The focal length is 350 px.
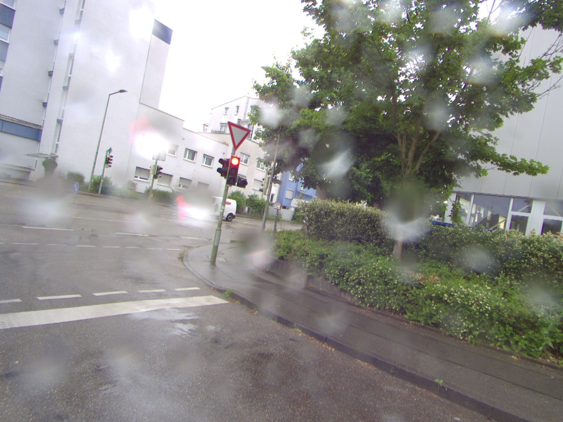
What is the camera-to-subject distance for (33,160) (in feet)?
111

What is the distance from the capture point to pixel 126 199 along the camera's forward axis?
31.8 meters

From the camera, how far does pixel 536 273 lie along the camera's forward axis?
6.10 m

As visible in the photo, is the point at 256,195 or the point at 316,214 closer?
the point at 316,214

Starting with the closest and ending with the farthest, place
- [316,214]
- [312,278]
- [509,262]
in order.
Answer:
[509,262] → [312,278] → [316,214]

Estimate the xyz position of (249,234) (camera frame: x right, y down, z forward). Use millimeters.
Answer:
(-2166, 1573, 24182)

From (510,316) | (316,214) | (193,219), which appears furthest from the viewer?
(193,219)

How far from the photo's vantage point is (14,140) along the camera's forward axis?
3247 centimetres

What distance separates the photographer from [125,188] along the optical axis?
35607 millimetres

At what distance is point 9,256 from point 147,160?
3137 centimetres

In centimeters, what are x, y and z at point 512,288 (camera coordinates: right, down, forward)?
(452, 145, 645)

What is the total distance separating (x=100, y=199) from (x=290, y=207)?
3177 cm

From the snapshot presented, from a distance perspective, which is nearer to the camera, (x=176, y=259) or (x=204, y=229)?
(x=176, y=259)

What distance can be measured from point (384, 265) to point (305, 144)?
359 inches

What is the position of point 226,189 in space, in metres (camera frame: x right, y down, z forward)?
(-6.90, -2.65, 44.77)

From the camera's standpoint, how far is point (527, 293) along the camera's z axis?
629cm

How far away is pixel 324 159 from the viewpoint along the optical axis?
1489 centimetres

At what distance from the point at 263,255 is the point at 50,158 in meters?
29.2

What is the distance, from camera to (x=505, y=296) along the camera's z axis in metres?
5.47

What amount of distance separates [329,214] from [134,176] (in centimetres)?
3065

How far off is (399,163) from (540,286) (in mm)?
4440

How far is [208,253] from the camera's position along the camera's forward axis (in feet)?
39.6

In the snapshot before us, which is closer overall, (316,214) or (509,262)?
(509,262)
